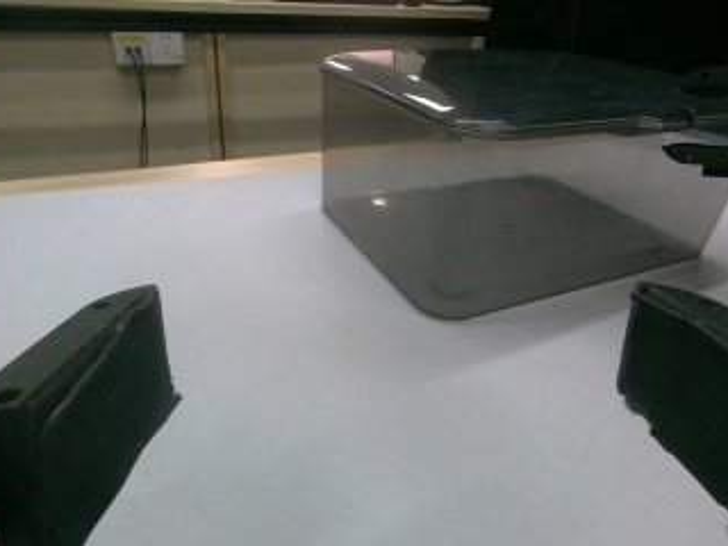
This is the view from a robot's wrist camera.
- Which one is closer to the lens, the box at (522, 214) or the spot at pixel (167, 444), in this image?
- The spot at pixel (167, 444)
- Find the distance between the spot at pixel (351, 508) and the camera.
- Approx. 165 millimeters
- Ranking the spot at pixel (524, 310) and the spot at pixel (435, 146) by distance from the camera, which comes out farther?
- The spot at pixel (524, 310)
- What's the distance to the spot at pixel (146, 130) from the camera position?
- Approx. 1359 millimeters
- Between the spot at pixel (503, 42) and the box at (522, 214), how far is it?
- Approx. 1310 millimeters
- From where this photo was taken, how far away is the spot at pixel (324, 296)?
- Approx. 268 millimeters
